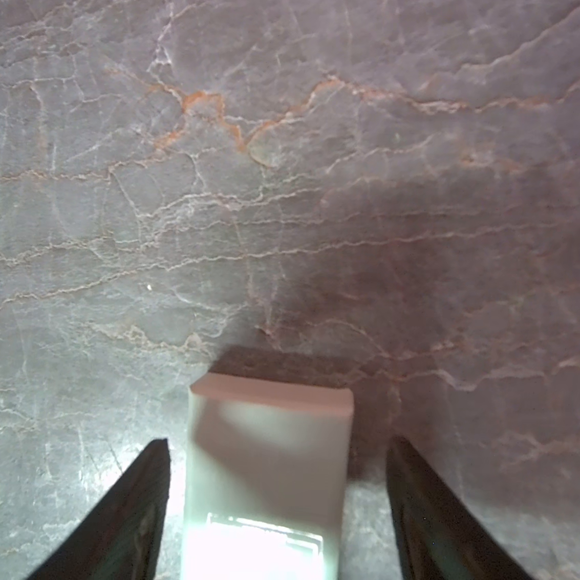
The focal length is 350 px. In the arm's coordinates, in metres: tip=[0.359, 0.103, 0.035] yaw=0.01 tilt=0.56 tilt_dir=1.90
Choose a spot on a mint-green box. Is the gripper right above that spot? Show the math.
Mint-green box: pixel (265, 498)
Where the gripper would land: (279, 449)
Offset right in the image ≈ -0.004 m
Offset up in the image ≈ -0.014 m
Image right, in the arm's axes = (cos(yaw), sin(yaw)) = (cos(0.01), sin(0.01)) = (1.000, 0.010)
Image up, in the arm's axes = (-sin(yaw), cos(yaw)) = (-0.010, 1.000)
Move = offset right × image right + offset up × image up = -0.004 × (1.000, 0.010) + (-0.014) × (-0.010, 1.000) = (-0.004, -0.014) m
New position = tip + move = (0.359, 0.103) + (-0.004, -0.014) = (0.355, 0.089) m
Length of the move = √((-0.004)² + (-0.014)²) = 0.015 m
Lined up (within 0.02 m)? 0.015 < 0.02, so yes
